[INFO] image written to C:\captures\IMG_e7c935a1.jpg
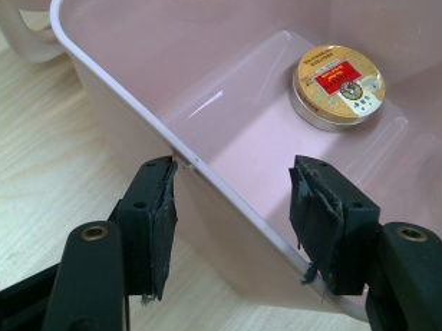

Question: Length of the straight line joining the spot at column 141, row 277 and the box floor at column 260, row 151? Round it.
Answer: 0.17 m.

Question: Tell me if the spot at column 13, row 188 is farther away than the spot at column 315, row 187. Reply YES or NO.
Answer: YES.

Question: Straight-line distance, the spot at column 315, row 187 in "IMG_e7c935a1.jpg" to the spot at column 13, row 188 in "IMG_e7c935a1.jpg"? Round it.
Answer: 0.20 m.

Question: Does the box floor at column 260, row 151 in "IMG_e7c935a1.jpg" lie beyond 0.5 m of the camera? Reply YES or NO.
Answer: NO.

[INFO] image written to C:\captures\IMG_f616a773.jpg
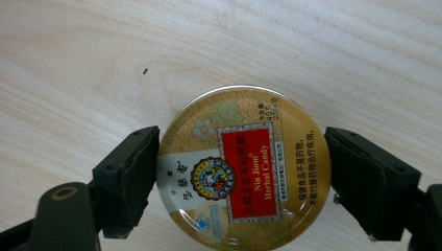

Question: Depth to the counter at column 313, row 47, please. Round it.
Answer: 0.10 m.

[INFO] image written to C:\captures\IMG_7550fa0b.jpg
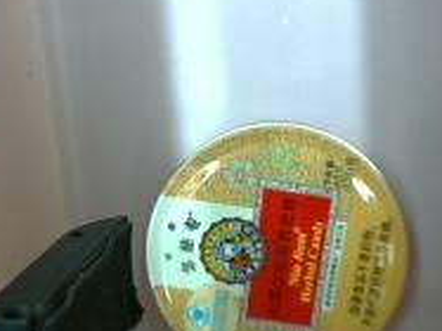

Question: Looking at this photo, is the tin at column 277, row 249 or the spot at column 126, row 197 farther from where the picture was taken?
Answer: The spot at column 126, row 197.

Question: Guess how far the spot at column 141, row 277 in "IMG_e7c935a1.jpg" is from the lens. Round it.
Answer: 0.07 m.

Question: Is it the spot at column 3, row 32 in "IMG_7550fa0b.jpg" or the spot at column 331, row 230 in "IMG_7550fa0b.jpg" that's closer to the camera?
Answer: The spot at column 331, row 230 in "IMG_7550fa0b.jpg".

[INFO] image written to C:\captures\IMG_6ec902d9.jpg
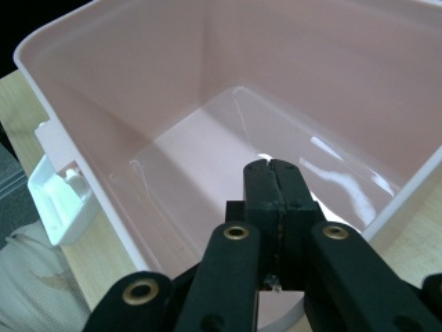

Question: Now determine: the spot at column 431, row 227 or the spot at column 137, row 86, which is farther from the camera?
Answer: The spot at column 137, row 86.

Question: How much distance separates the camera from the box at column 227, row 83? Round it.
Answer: 0.30 m.

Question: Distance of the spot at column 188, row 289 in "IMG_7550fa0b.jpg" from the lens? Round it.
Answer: 0.14 m.

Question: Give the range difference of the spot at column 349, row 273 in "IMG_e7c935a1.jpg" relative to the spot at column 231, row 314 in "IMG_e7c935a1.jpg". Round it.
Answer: -0.11 m.

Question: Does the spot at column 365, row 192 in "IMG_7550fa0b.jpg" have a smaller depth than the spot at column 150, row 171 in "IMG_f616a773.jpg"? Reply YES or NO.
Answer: NO.

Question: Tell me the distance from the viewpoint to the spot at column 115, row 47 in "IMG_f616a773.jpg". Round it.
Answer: 0.11 m.

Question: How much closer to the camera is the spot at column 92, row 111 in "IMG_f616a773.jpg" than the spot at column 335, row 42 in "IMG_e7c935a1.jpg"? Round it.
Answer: 0.16 m.

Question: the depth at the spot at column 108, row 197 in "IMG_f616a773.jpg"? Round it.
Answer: 0.06 m.

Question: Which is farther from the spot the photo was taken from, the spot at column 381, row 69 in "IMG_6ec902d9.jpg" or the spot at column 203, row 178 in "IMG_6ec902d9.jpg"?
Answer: The spot at column 203, row 178 in "IMG_6ec902d9.jpg".

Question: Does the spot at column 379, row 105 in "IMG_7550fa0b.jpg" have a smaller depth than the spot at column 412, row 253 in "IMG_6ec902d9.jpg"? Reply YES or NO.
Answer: YES.

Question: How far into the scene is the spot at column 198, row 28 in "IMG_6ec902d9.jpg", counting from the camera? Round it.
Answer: 0.25 m.

